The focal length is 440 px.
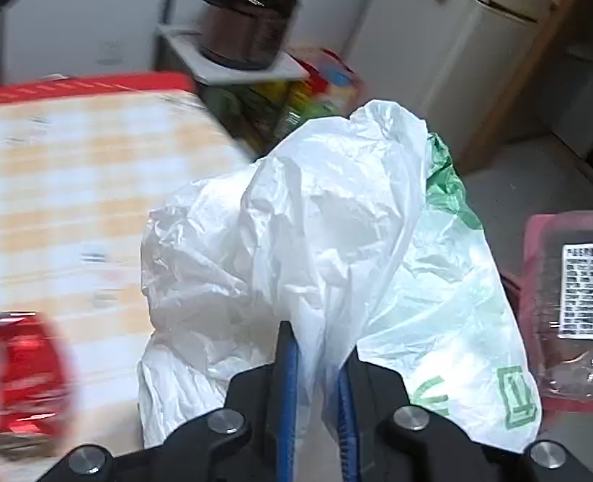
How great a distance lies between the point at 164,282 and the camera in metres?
0.137

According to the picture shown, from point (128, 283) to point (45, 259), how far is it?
8.5cm

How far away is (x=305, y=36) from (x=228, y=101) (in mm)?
513

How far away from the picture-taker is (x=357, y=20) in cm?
179.4

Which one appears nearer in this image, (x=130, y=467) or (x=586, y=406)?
(x=130, y=467)

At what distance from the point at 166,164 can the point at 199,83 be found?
2.726 feet

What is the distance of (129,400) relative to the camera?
0.308m

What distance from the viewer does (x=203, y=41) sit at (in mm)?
1213

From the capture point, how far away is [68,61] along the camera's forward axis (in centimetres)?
125.9

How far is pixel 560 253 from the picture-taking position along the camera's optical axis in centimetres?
21.7

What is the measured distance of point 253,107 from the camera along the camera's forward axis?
1.628 m

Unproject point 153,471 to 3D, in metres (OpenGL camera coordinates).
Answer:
(-0.024, -0.039, -0.065)

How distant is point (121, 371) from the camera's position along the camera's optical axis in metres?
0.322

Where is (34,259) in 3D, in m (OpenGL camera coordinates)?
(-0.240, -0.018, -0.355)

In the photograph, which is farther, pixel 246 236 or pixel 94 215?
pixel 94 215

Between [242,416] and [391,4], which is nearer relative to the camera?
[242,416]

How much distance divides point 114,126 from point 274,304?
46.9 cm
